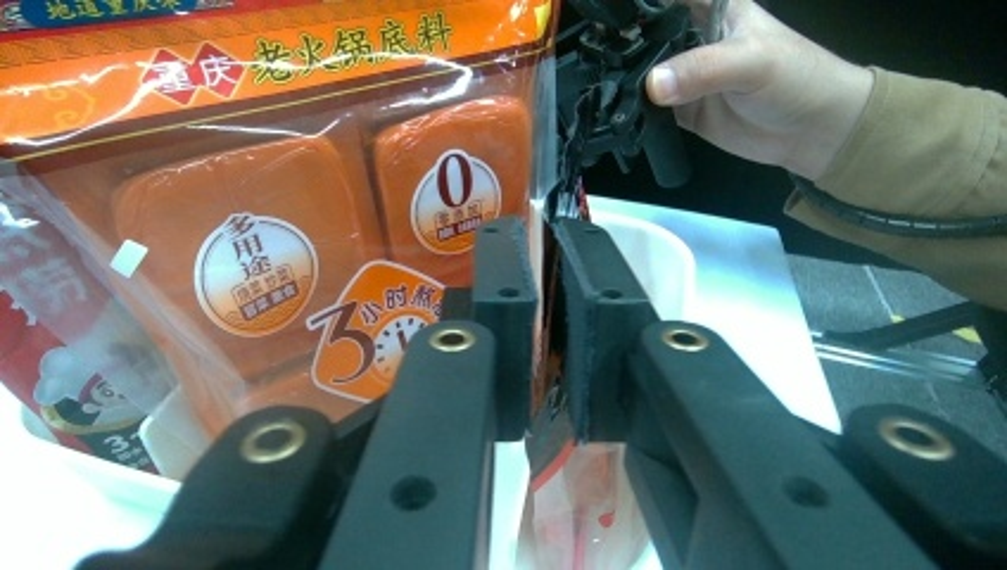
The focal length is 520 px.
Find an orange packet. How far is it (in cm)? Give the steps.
Pixel: (271, 238)
Opposite edges: (71, 240), (533, 183)
Size in pixels = √((533 - 71)² + (240 - 183)²) = 466 px
Actual size ≈ 13.8 cm
Distance = focal length · actual size / size in pixels = 520 · 13.8 / 466 = 15.4 cm
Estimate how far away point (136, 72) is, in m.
0.121
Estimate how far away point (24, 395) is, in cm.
16.2
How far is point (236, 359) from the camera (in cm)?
15.4
